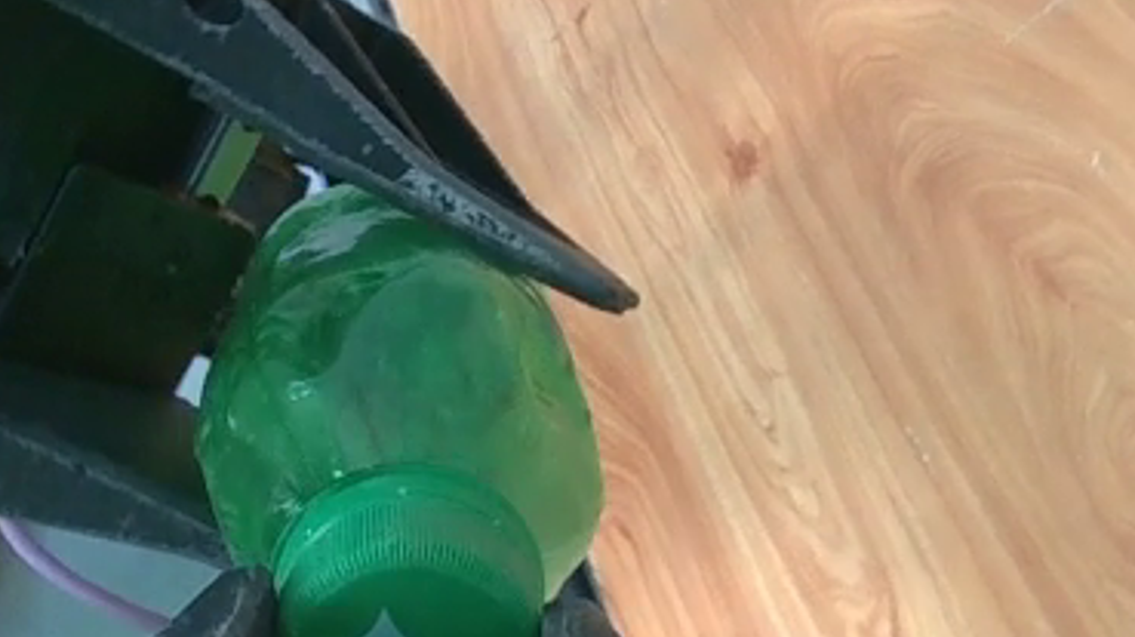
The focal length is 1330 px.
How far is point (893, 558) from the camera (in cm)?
36.5
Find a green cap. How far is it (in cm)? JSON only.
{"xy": [407, 552], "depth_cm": 13.5}
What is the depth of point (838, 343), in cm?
40.0
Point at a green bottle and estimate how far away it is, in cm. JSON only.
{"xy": [398, 460], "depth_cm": 15.9}
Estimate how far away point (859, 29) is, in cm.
42.9
